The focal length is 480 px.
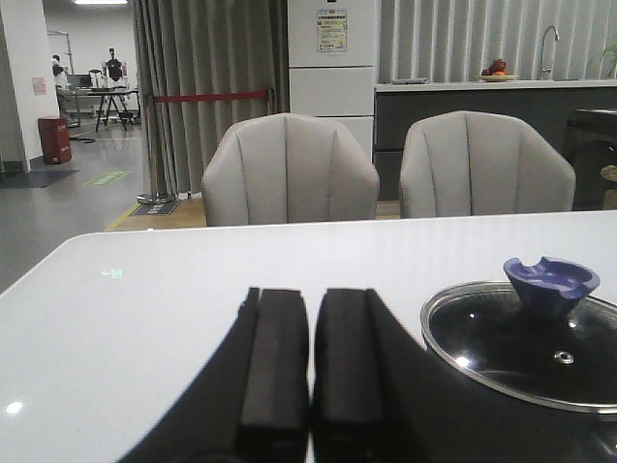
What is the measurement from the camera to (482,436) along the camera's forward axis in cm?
6.9

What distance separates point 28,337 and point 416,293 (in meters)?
0.458

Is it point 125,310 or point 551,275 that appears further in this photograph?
point 125,310

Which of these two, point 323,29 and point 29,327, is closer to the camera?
point 29,327

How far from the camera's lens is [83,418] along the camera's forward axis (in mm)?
410

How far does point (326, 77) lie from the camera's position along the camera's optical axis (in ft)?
8.769

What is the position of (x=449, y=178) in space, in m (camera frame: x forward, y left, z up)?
(1.292, -0.383, 0.143)

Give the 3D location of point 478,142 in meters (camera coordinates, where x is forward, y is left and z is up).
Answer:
(1.307, -0.468, 0.244)

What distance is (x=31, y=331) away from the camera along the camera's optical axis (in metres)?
0.545

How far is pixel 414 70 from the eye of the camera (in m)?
3.225

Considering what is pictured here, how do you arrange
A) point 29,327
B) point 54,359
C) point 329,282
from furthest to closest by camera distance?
point 329,282
point 29,327
point 54,359

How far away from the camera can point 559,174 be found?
122.9cm

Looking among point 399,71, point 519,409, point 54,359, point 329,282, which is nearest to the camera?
point 519,409

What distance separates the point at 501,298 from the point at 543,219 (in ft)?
1.931

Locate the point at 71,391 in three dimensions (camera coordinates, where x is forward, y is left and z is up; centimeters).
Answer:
(44.6, 21.6, -14.5)

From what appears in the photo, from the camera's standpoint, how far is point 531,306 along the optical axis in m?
0.337

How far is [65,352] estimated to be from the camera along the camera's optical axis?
0.508m

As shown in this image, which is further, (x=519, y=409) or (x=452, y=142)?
(x=452, y=142)

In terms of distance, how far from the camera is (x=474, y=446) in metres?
0.067

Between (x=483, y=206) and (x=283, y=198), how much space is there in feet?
1.810

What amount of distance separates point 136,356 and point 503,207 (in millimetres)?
1090

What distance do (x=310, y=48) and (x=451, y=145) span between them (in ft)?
5.230

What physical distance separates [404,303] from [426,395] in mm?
534
